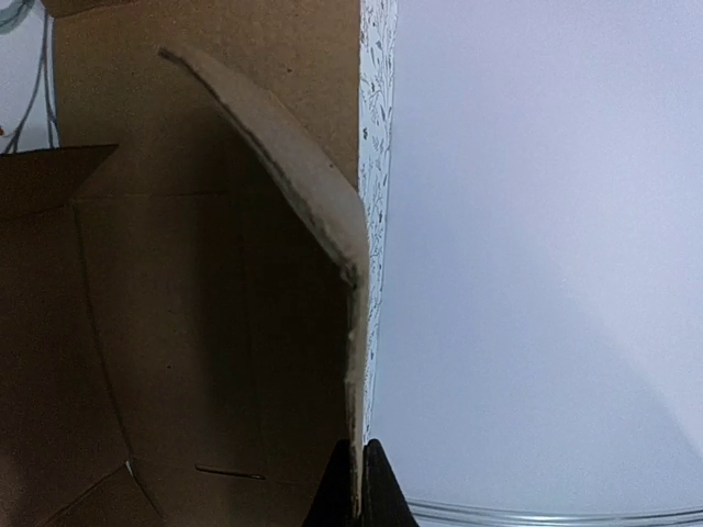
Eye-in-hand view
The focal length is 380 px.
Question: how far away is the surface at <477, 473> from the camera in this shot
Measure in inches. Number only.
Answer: 23

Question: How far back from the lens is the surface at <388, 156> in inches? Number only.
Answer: 22

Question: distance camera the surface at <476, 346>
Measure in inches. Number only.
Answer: 22

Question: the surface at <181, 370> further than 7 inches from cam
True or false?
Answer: False

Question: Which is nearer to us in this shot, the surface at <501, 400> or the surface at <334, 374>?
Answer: surface at <334, 374>

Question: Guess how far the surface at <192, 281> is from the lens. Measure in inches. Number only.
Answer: 4

